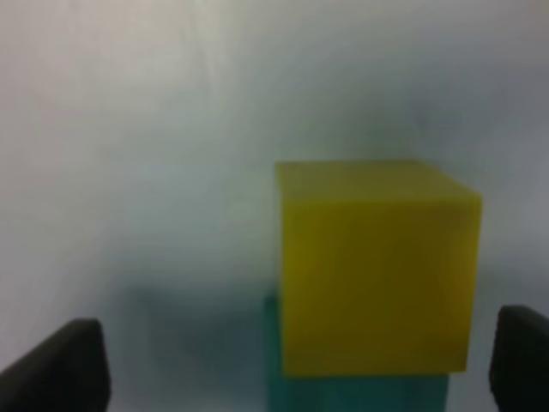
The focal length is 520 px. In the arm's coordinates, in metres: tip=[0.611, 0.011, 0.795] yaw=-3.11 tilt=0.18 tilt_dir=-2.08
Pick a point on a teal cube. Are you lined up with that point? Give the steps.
Teal cube: at (360, 392)
Going straight down, the gripper lands at: (287, 336)
Offset right in the picture ≈ 0.015 m
Offset up in the picture ≈ -0.009 m
Picture right, in the arm's axes = (cos(yaw), sin(yaw)) = (cos(-3.11), sin(-3.11)) = (-1.000, -0.032)
Picture up, in the arm's axes = (-sin(yaw), cos(yaw)) = (0.032, -1.000)
Move = offset right × picture right + offset up × picture up = 0.015 × (-1.000, -0.032) + (-0.009) × (0.032, -1.000) = (-0.015, 0.009) m
New position = tip + move = (0.611, 0.011) + (-0.015, 0.009) = (0.596, 0.020) m
Distance to move = √((-0.015)² + 0.009²) = 0.017 m
Lined up (within 0.02 m)? 0.017 < 0.02, so yes
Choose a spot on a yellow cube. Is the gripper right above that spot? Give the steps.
Yellow cube: at (373, 266)
Going straight down, the gripper lands at: (287, 336)
Offset right in the picture ≈ 0.016 m
Offset up in the picture ≈ 0.022 m
Picture right, in the arm's axes = (cos(yaw), sin(yaw)) = (cos(-3.11), sin(-3.11)) = (-1.000, -0.032)
Picture up, in the arm's axes = (-sin(yaw), cos(yaw)) = (0.032, -1.000)
Move = offset right × picture right + offset up × picture up = 0.016 × (-1.000, -0.032) + 0.022 × (0.032, -1.000) = (-0.015, -0.023) m
New position = tip + move = (0.611, 0.011) + (-0.015, -0.023) = (0.596, -0.012) m
Distance to move = √((-0.015)² + (-0.023)²) = 0.027 m
Lined up (within 0.02 m)? 0.027 ≥ 0.02, so no
